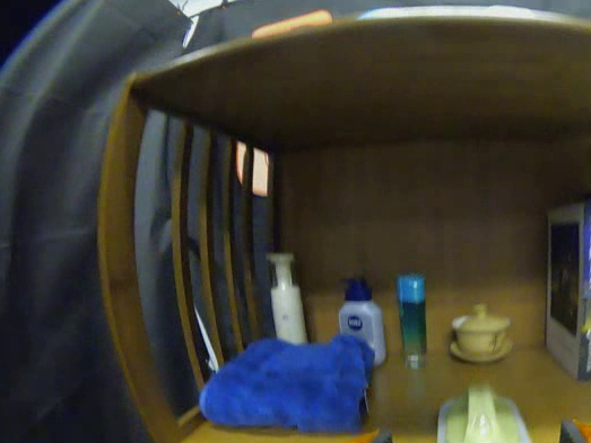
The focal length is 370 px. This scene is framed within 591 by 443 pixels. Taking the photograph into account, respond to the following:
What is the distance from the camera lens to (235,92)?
35.7 cm

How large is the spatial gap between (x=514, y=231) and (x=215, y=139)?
462mm

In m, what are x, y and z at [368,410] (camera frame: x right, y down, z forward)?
(0.063, 0.233, 0.349)

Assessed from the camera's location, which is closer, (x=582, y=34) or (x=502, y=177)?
(x=582, y=34)

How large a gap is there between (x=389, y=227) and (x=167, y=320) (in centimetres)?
79.9

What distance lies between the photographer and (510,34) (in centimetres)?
21.2

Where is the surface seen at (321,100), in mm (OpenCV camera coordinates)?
(15, -150, 389)

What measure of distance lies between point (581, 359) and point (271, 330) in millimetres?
436

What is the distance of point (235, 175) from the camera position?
0.516 meters

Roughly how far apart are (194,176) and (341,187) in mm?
258

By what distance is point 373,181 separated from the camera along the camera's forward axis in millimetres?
579

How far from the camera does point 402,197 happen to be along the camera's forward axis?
560mm

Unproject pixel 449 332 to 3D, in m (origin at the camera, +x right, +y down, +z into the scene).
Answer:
(0.234, 0.200, 0.516)

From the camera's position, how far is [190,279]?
405 mm

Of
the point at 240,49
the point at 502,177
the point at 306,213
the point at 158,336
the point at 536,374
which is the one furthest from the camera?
the point at 158,336

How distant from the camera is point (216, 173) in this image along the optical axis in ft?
1.567

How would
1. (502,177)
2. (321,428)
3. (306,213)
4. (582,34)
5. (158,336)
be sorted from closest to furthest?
(582,34) → (321,428) → (502,177) → (306,213) → (158,336)

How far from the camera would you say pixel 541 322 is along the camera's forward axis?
46.0cm

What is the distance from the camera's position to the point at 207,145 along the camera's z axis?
1.467ft

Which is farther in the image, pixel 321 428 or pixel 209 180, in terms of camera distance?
pixel 209 180

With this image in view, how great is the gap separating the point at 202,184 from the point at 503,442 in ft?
1.395

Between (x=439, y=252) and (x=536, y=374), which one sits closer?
(x=536, y=374)

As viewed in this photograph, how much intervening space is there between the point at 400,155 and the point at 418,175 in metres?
0.048
